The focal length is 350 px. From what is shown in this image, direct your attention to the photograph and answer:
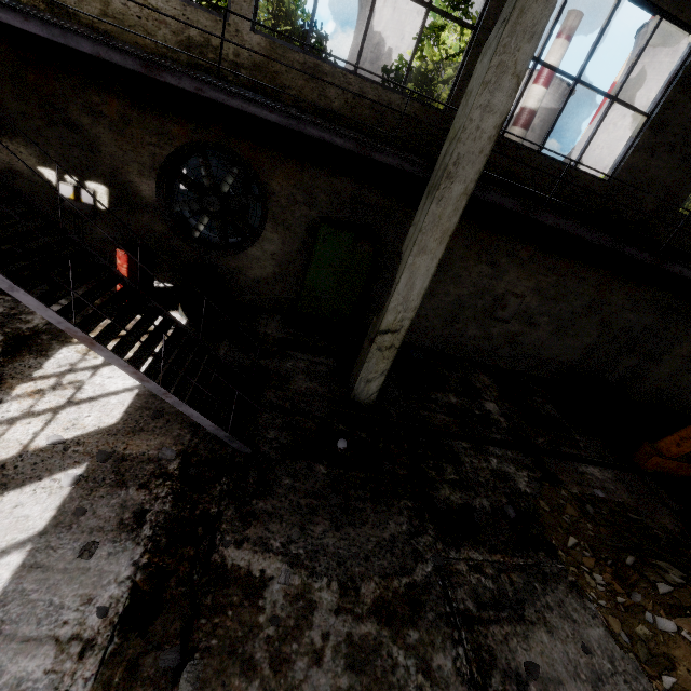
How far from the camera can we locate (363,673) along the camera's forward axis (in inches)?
123

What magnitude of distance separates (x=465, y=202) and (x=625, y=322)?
312 inches

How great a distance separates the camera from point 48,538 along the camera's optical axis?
3215mm

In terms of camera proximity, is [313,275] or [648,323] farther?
[648,323]

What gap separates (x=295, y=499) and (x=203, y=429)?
1.62m

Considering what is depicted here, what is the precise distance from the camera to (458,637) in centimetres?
361

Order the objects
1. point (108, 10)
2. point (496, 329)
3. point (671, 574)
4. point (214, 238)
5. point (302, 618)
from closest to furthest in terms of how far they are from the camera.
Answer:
point (302, 618)
point (671, 574)
point (108, 10)
point (214, 238)
point (496, 329)

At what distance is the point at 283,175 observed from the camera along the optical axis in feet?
23.0

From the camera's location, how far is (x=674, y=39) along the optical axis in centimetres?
6550

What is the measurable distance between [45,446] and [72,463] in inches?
16.0

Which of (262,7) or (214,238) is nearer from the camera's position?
(214,238)

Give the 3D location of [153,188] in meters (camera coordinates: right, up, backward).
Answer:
(-3.85, 3.16, -6.95)

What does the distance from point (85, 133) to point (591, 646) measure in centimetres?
1089

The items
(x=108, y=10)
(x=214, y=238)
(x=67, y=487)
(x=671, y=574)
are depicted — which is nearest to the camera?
(x=67, y=487)

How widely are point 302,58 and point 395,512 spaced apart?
7576mm

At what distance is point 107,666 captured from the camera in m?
2.65

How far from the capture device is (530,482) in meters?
6.05

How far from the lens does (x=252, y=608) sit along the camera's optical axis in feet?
10.7

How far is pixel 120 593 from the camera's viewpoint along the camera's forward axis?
10.00ft

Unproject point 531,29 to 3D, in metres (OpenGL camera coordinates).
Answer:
(2.04, 3.46, -3.79)

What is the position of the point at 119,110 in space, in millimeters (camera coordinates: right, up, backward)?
(-4099, 4256, -6262)

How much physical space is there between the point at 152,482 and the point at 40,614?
53.3 inches

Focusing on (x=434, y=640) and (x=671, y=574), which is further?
(x=671, y=574)
